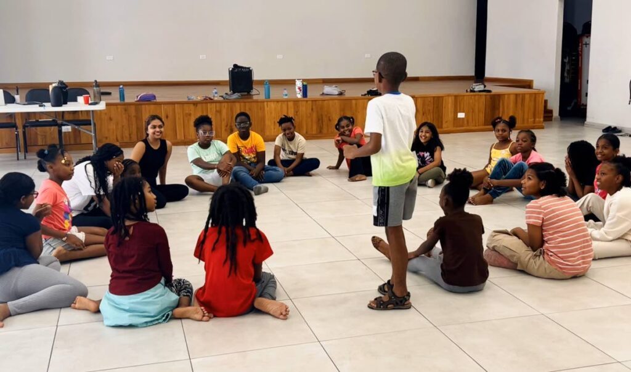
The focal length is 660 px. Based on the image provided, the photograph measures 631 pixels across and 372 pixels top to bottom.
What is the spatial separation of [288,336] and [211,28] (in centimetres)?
1373

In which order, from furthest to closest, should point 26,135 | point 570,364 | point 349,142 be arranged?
point 26,135
point 349,142
point 570,364

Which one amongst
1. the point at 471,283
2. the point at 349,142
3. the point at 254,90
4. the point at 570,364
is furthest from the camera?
the point at 254,90

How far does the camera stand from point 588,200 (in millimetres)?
4820

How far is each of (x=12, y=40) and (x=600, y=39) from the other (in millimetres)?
12289

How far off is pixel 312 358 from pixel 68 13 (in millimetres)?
14069

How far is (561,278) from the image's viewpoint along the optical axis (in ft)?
13.1

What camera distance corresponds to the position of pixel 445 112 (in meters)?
11.3

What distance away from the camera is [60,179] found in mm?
4309

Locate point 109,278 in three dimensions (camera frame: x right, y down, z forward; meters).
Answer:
(-1.30, 0.59, 4.16)

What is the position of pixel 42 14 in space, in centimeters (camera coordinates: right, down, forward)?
(-617, -387, 1484)

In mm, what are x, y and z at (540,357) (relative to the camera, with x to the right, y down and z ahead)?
(1025, 781, 2994)

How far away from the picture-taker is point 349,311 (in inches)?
140

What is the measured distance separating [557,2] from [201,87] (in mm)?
7892

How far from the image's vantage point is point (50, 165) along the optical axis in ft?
13.9

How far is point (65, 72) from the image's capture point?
15242 millimetres

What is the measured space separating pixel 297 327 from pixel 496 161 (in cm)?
370

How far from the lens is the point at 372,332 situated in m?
3.29

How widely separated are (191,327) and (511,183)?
354 centimetres

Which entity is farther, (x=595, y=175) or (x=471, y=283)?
(x=595, y=175)

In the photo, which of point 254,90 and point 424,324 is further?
point 254,90

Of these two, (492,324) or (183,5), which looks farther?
(183,5)

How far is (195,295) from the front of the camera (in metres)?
3.57
